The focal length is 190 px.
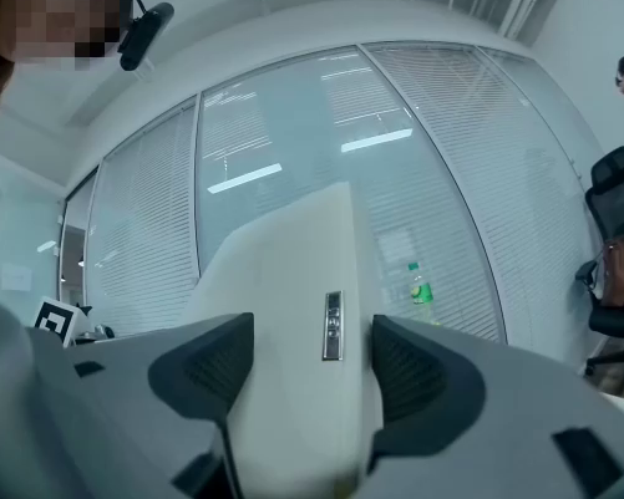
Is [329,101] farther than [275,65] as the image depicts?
No

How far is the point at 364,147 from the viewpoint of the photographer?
2.231 ft

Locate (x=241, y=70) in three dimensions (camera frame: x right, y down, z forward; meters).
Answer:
(-0.464, -1.124, 0.837)

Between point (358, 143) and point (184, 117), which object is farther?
point (184, 117)

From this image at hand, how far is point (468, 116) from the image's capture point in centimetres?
61.8

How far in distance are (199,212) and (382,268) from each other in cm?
77.2

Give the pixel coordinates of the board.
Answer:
(288,286)

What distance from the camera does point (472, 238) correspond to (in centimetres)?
57.4

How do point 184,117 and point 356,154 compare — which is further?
point 184,117

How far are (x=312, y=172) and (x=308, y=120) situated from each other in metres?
0.288

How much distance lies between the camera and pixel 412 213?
62.3cm

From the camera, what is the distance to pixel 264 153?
0.739 m

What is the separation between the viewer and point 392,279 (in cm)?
60.9

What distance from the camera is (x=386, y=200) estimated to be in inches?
25.29

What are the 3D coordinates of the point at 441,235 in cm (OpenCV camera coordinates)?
(46.7, -4.0, 59.7)

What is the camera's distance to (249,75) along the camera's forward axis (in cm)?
84.3

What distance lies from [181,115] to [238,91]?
0.430 metres

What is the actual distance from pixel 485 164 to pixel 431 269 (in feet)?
1.772
